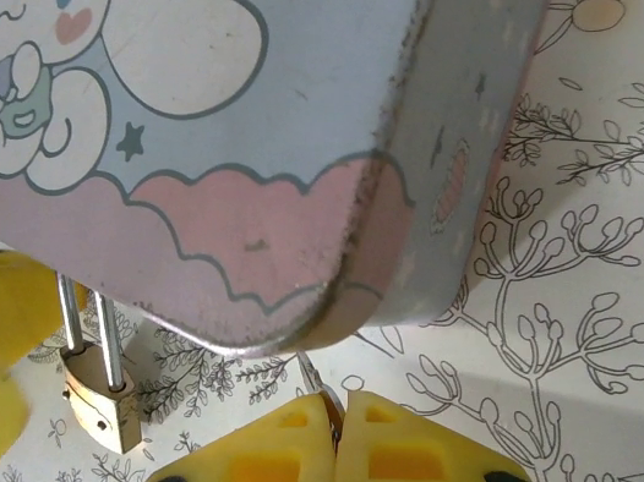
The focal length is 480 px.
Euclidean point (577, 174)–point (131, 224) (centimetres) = 9.7
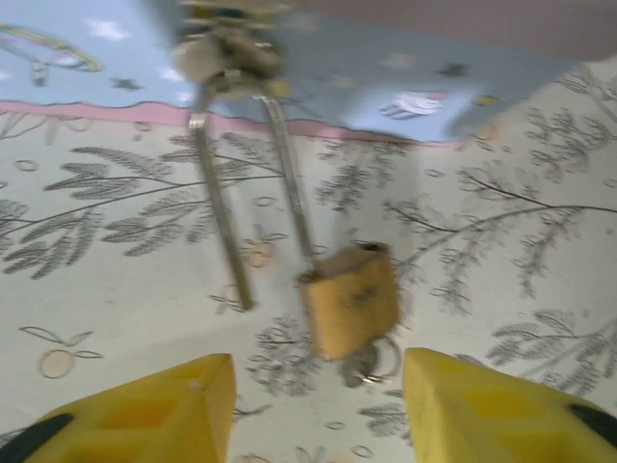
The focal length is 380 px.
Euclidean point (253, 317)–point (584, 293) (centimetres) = 12.3
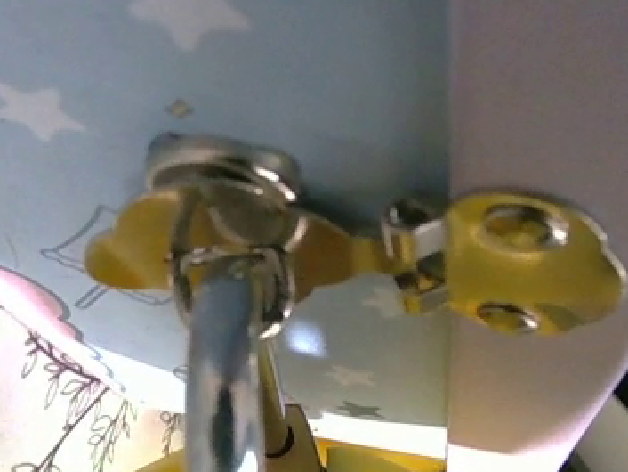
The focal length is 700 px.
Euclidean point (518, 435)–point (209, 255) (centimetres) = 5.4
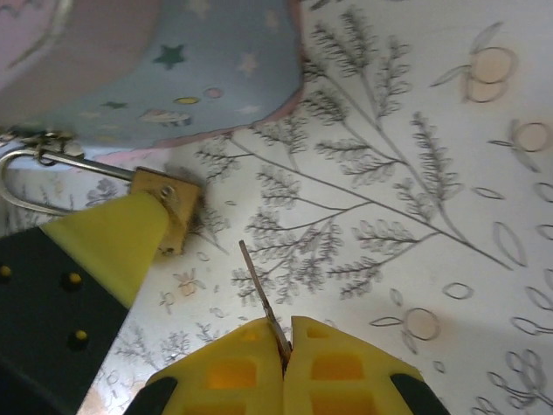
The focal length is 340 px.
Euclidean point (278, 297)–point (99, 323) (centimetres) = 5.7
